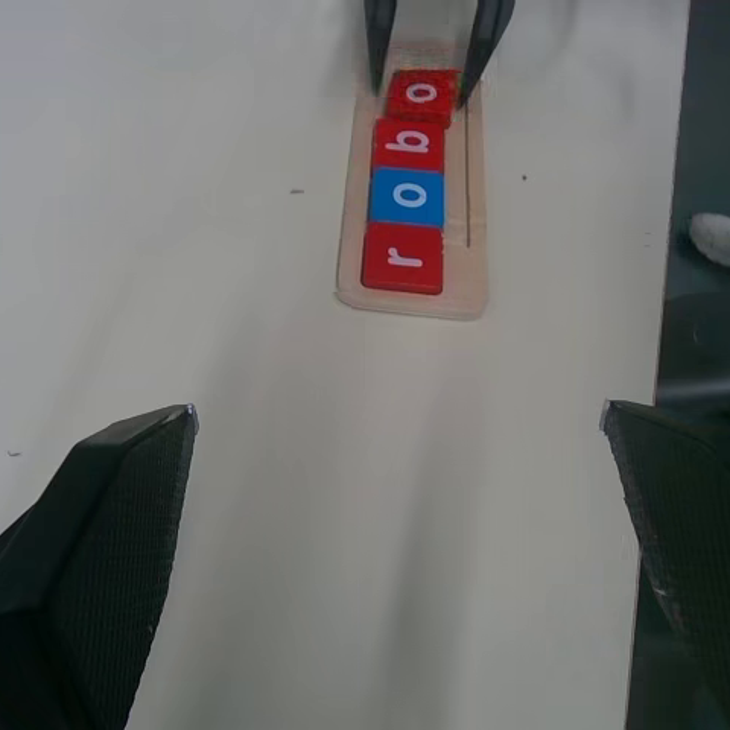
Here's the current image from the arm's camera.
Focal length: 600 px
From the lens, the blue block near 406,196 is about 9.7 in away.
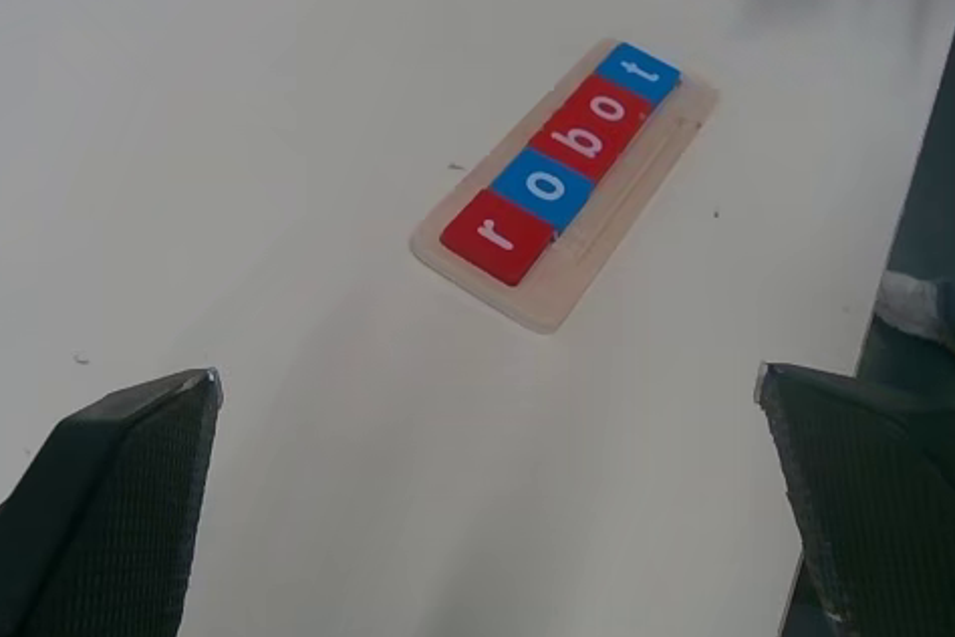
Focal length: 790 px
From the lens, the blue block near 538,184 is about 11.5 in away.
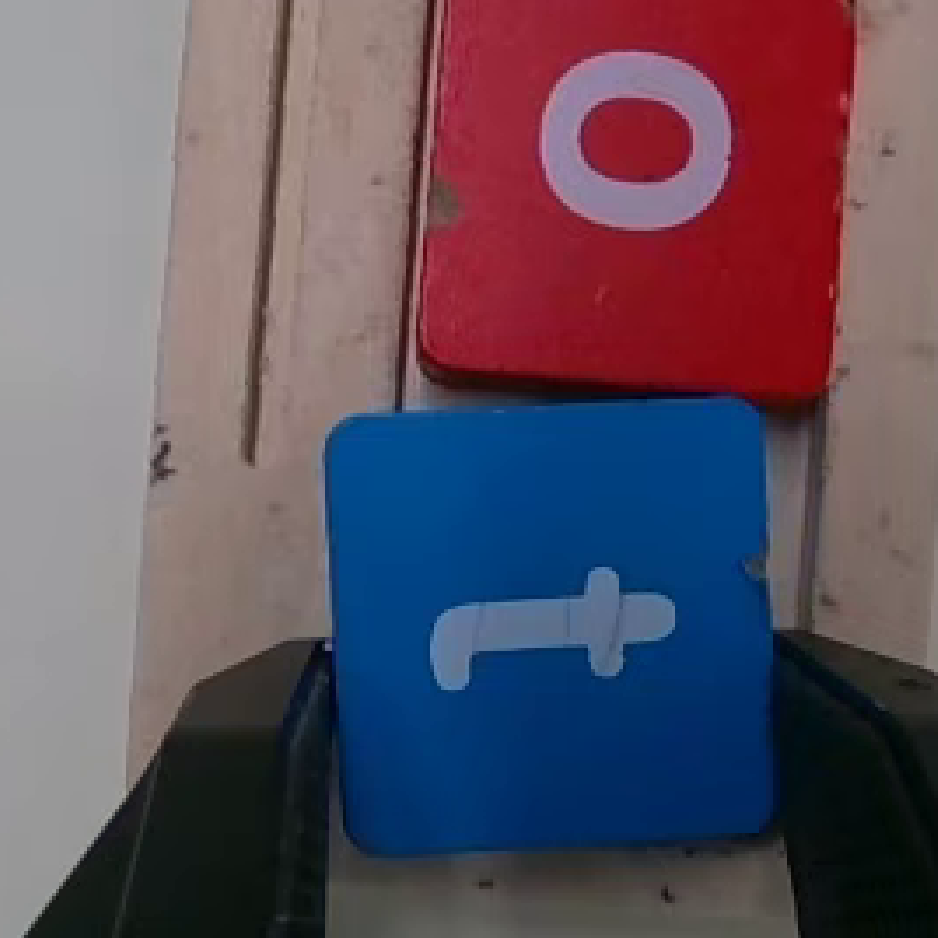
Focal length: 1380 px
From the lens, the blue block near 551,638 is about 3.5 in away.
